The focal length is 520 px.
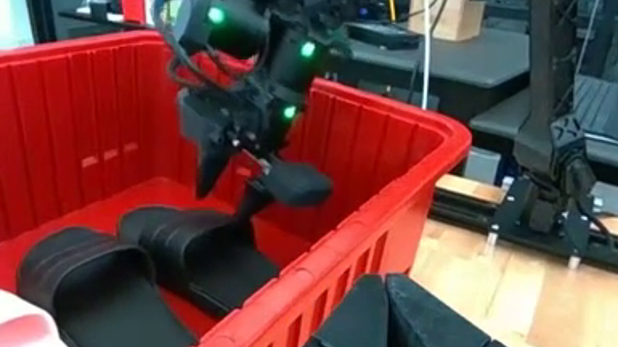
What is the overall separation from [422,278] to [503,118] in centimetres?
54.4

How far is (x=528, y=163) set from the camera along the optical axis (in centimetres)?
66.6

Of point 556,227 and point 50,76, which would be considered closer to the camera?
point 50,76

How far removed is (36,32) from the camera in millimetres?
4759

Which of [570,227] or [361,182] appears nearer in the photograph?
[361,182]

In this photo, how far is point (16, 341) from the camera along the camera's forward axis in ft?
1.323

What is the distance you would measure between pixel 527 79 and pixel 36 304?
1.098m

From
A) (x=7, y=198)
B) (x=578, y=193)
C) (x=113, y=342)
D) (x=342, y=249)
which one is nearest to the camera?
(x=342, y=249)

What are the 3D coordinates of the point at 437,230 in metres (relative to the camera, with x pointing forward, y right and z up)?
(0.743, 0.186, -0.083)

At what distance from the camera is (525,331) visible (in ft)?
1.790

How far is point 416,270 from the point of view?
64.3 centimetres

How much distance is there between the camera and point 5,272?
1.790 feet

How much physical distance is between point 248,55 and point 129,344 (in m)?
0.269

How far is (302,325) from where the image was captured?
0.306 meters

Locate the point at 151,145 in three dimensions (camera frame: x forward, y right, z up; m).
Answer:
(0.740, -0.220, 0.038)

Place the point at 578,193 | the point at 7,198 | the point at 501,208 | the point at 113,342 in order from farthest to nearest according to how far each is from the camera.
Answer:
the point at 501,208 → the point at 578,193 → the point at 7,198 → the point at 113,342

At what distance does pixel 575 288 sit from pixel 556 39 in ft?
0.983

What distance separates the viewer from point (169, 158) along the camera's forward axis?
0.753 meters

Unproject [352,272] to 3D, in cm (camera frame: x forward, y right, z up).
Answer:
(35.4, 3.0, -6.8)

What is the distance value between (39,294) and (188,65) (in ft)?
0.783

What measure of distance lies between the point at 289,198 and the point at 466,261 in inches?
12.37

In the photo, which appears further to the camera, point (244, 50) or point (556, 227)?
point (556, 227)

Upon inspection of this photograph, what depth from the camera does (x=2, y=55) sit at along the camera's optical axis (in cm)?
53.2
